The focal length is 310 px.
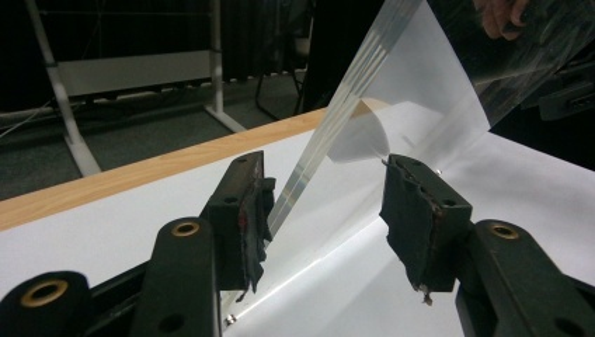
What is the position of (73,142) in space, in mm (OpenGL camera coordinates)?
(-1053, 125, -1422)

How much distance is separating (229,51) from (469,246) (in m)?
2.410

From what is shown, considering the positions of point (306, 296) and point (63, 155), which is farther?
point (63, 155)

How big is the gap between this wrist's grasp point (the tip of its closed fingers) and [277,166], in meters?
0.271

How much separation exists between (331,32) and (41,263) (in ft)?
4.524

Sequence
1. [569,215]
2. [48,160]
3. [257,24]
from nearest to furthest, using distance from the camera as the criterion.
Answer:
[569,215], [48,160], [257,24]

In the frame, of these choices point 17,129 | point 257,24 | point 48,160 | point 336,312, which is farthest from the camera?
point 257,24

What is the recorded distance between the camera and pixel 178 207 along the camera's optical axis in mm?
301

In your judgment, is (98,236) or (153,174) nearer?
(98,236)

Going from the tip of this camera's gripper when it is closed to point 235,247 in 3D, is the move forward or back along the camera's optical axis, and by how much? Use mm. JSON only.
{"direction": "back", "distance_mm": 35}

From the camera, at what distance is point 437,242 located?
0.074m

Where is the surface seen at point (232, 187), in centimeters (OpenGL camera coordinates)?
(-1.8, -0.5, -8.3)

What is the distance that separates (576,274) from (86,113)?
2045mm

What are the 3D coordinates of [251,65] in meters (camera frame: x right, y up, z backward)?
(-0.362, 0.825, -2.424)

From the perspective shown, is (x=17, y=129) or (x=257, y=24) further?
(x=257, y=24)

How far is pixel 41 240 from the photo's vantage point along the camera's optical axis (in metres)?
0.249

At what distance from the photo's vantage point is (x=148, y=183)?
0.354m

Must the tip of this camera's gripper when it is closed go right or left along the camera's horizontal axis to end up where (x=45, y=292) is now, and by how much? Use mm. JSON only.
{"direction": "left", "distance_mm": 55}

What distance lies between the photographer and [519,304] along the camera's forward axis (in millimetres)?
50

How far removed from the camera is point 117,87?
1510 mm

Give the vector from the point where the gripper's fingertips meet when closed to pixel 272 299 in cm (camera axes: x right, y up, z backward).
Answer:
(-2.8, -9.7, -11.8)

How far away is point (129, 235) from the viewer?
0.264 m

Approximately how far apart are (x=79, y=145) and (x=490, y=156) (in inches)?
64.45

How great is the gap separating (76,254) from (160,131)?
158.8cm

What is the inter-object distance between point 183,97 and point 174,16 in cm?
54.5

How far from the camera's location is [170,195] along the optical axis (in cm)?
31.2

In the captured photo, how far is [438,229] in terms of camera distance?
7.3cm
